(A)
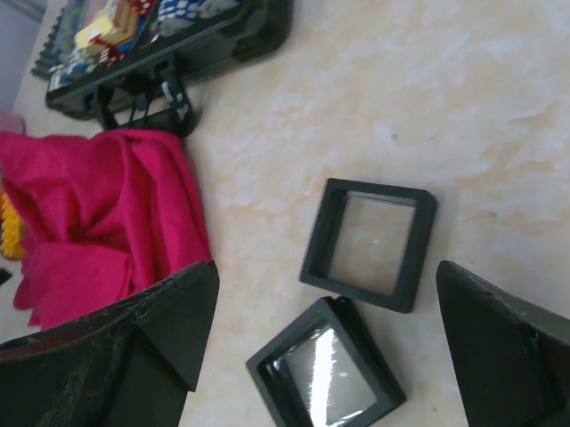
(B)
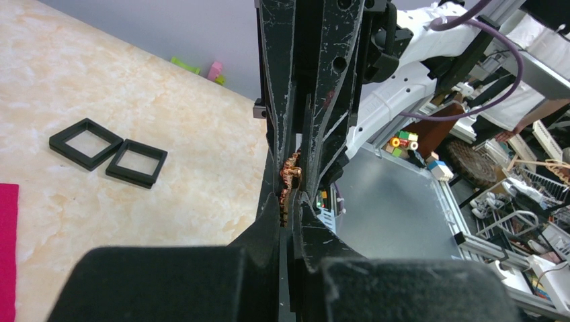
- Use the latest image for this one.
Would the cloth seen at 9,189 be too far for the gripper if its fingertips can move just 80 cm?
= no
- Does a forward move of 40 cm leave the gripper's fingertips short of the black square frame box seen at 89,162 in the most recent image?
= no
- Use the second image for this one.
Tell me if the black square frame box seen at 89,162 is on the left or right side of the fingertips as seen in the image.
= left
